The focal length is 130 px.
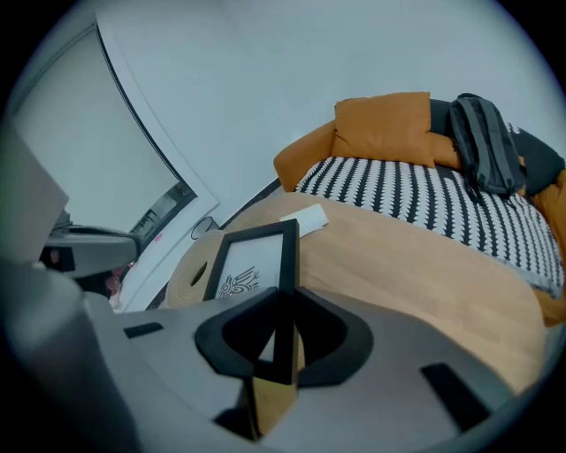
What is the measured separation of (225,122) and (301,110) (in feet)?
2.063

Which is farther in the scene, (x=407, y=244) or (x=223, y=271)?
(x=407, y=244)

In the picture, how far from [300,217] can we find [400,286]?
0.830ft

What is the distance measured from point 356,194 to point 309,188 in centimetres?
21.2

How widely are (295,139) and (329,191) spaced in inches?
37.32

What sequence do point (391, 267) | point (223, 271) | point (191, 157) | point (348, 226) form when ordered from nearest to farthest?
point (223, 271)
point (391, 267)
point (348, 226)
point (191, 157)

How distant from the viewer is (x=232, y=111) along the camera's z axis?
34.11 inches

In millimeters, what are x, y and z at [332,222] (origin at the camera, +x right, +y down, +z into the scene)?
(114, -3, 319)

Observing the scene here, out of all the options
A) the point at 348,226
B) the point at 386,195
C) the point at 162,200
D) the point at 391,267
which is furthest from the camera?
the point at 162,200

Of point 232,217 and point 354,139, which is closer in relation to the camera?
point 354,139

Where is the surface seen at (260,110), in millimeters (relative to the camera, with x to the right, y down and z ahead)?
(-233, -1048, 999)

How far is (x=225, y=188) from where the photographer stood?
1117 millimetres

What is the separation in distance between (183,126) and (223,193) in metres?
0.640

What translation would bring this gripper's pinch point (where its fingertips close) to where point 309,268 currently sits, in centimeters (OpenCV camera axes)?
(5.7, 4.0, 16.0)

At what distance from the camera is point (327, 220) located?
307 mm

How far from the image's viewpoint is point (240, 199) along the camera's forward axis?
4.104 feet

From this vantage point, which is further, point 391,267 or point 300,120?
point 300,120

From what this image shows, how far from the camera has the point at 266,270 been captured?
13.4 centimetres

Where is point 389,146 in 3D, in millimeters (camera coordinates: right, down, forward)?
(469, -350, 462)

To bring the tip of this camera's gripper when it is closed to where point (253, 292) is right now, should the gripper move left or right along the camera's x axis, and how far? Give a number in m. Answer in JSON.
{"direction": "left", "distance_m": 0.018}

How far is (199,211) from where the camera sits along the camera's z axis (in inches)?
40.87

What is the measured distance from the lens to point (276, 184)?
1.446m

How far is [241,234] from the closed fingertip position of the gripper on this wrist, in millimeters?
85

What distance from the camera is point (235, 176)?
44.77 inches

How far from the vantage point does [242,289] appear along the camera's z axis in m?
0.130

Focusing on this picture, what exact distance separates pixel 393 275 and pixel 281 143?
1470 mm

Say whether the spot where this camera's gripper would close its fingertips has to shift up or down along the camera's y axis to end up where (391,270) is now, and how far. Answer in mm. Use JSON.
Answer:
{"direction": "down", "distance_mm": 32}
